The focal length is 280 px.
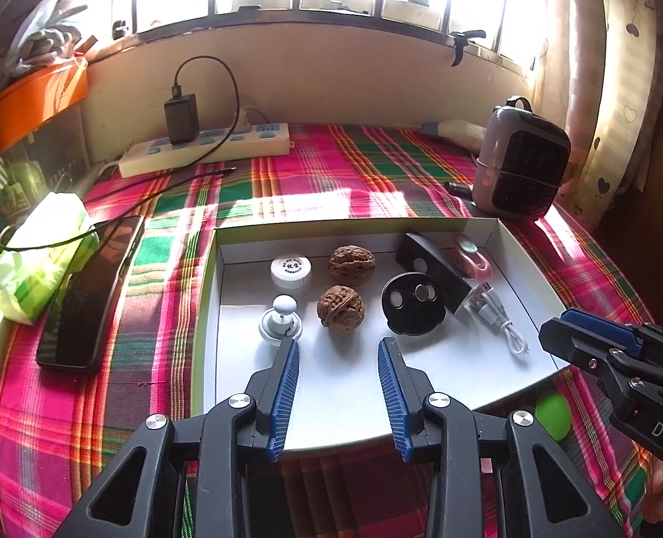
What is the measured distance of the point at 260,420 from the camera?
7.2cm

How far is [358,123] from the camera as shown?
0.487 meters

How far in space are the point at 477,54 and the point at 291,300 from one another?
0.615 metres

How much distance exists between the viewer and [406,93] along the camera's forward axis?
45.2 centimetres

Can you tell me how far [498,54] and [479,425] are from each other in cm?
69.3

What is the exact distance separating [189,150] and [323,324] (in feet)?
1.024

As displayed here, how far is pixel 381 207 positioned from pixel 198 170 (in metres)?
0.238

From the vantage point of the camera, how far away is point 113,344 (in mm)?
153

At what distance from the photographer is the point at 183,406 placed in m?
0.134

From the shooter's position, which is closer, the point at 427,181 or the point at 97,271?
the point at 97,271

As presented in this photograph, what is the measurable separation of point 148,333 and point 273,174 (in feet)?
0.749

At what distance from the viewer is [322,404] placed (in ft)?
0.470

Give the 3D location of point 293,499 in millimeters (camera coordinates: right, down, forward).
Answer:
(-19, 115, 106)

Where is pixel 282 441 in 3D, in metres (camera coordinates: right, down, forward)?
(-0.015, 0.053, 0.075)

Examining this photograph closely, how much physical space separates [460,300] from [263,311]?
135 mm

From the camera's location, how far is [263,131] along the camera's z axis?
1.189 feet

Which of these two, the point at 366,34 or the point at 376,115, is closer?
the point at 366,34

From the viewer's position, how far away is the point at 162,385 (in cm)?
14.0

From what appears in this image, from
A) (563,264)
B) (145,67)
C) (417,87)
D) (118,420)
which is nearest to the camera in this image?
(118,420)

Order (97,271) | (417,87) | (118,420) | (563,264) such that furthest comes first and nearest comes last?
(417,87), (563,264), (97,271), (118,420)

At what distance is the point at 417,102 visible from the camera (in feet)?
1.529

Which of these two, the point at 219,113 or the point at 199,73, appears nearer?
the point at 199,73

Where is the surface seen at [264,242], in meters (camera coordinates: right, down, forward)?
(-0.049, -0.020, 0.204)
